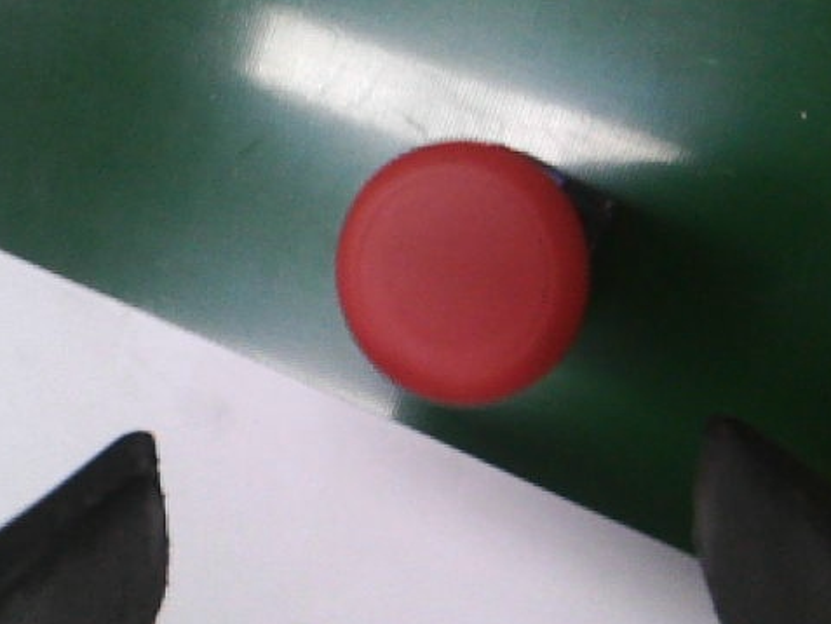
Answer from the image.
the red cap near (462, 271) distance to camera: 0.112 meters
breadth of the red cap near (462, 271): 0.035 meters
